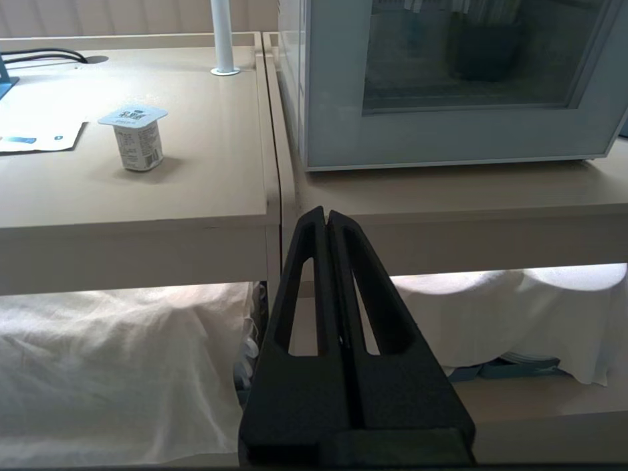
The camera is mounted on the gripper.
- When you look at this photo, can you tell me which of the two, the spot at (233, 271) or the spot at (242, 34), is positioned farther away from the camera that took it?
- The spot at (242, 34).
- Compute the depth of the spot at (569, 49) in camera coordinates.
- 47.8 cm.
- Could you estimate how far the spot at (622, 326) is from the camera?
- 85.9 cm.
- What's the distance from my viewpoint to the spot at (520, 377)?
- 90.6 cm.
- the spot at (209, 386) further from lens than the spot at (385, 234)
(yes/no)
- Yes.
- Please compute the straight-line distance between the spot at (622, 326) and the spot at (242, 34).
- 98.5 cm.
